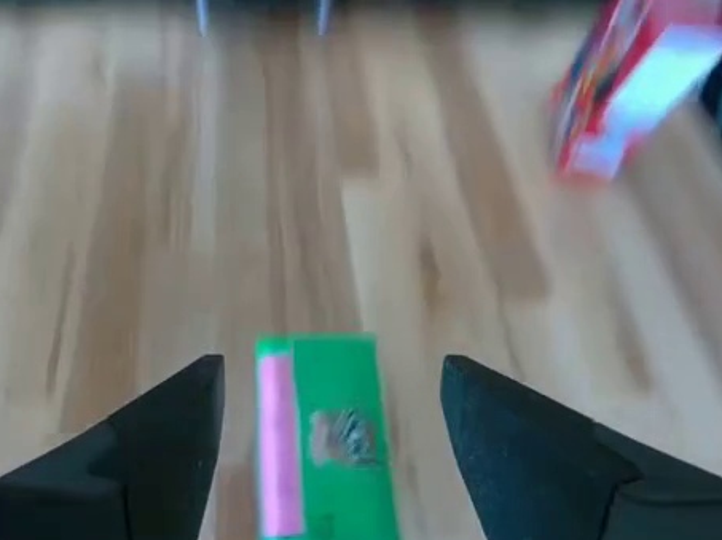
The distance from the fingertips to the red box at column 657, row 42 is 31.6 cm.
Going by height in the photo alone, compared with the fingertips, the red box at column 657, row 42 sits higher.
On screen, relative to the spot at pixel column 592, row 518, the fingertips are higher.
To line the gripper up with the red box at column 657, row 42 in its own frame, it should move 19.8 cm right and 9.0 cm up.
